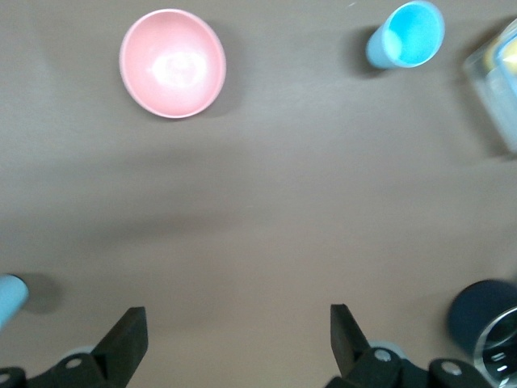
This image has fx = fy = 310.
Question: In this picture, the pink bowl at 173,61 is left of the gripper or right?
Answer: That's left.

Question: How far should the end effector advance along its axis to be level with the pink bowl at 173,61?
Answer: 30.7 centimeters from the fingertips.

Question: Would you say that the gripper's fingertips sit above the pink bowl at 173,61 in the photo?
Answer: No.

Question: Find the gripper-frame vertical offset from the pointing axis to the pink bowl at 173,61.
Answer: Move 21.7 centimeters up.

